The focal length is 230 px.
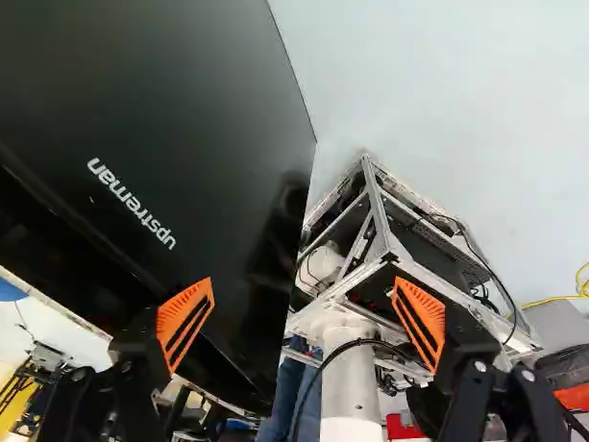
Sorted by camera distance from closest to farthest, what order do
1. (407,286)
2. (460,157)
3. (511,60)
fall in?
(407,286), (511,60), (460,157)

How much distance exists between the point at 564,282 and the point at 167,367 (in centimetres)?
170.6

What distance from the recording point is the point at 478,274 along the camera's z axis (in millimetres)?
698

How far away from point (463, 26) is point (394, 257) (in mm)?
666

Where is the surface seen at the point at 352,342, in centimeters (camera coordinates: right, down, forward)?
(13.2, 27.8, 50.9)

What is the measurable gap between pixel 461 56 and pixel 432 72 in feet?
0.253

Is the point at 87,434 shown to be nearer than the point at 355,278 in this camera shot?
Yes

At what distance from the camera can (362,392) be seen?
1.431 ft

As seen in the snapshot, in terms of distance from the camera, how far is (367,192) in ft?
2.009

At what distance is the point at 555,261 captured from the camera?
3.209ft

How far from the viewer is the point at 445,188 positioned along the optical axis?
0.865 meters

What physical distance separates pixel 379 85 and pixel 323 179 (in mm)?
356

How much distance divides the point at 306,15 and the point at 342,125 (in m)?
0.306

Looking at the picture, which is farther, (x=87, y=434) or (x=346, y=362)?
(x=346, y=362)

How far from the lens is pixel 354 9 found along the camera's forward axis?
2.027 feet

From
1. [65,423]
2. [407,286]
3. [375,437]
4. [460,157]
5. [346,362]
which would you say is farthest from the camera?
[460,157]

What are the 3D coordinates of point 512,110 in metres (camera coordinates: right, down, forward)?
(0.671, -0.339, 0.690)

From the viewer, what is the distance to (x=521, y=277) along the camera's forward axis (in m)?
1.040

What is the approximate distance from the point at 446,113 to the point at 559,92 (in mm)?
319

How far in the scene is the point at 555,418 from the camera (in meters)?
0.075

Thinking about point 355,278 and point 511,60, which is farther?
point 511,60

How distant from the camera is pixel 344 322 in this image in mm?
533

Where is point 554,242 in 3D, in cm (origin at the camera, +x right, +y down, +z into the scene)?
(112.0, 9.2, 92.8)
